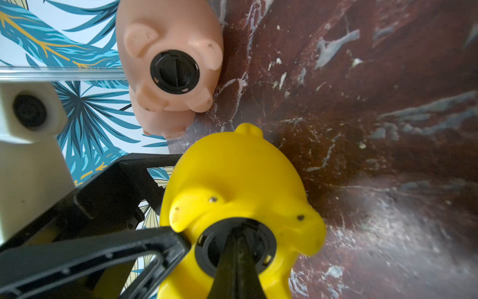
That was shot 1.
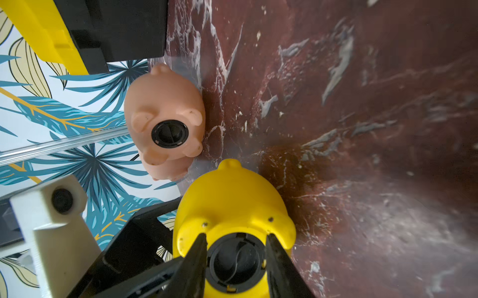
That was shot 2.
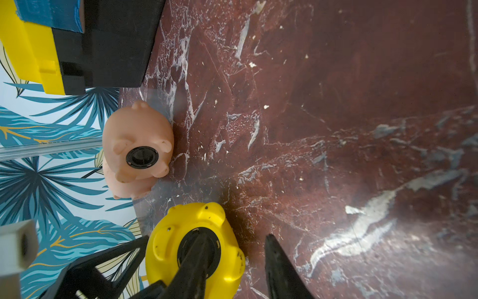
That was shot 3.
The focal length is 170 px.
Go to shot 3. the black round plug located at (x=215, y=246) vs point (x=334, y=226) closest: point (x=334, y=226)
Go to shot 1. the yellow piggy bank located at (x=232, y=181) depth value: 8.4 cm
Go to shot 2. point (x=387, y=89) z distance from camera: 7.8 cm
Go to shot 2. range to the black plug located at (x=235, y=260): 11.5 cm
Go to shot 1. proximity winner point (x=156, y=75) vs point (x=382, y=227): point (x=382, y=227)
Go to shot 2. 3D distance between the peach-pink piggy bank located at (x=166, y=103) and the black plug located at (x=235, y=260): 15.9 cm
